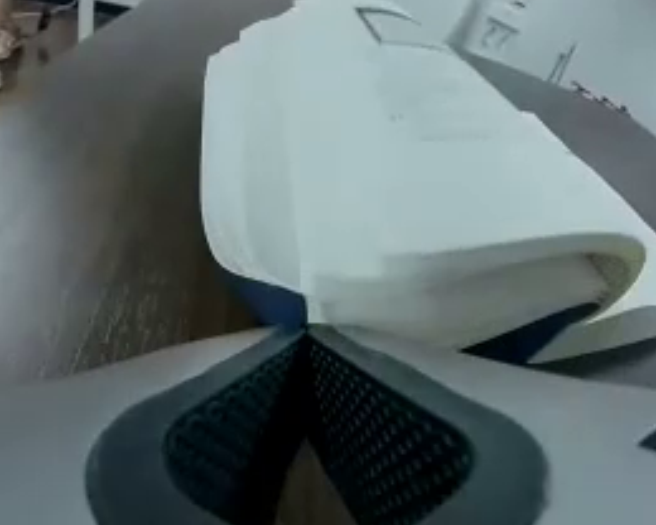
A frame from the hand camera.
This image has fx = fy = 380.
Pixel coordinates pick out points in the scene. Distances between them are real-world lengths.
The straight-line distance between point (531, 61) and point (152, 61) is 125.4 inches.
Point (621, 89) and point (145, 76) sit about 159.2 inches from each other.
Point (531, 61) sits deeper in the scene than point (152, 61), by 88.9 inches.
